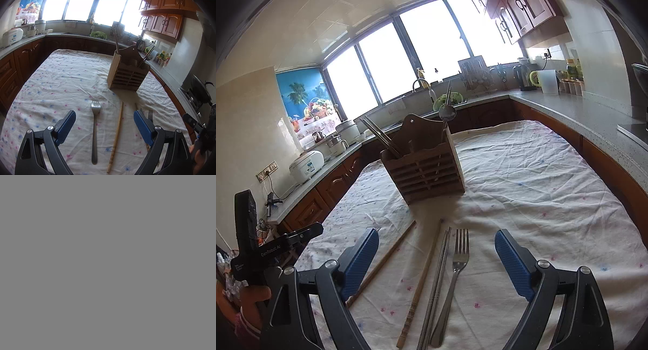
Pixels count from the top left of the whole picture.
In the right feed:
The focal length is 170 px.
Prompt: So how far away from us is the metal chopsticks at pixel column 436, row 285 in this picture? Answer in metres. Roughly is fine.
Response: The z-distance from the camera to the metal chopsticks at pixel column 436, row 285 is 0.19 m.

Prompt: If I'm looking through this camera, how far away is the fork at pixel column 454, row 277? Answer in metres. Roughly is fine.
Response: The fork at pixel column 454, row 277 sits 0.20 m from the camera.

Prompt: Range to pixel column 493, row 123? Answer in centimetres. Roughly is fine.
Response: In camera coordinates, pixel column 493, row 123 has a depth of 121 cm.

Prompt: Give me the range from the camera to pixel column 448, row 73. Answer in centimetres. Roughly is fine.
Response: Looking through the camera, pixel column 448, row 73 is about 162 cm away.

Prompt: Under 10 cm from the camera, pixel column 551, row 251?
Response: no

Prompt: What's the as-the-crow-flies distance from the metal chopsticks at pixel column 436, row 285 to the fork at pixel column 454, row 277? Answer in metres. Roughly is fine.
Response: The real-world distance between the metal chopsticks at pixel column 436, row 285 and the fork at pixel column 454, row 277 is approximately 0.03 m.

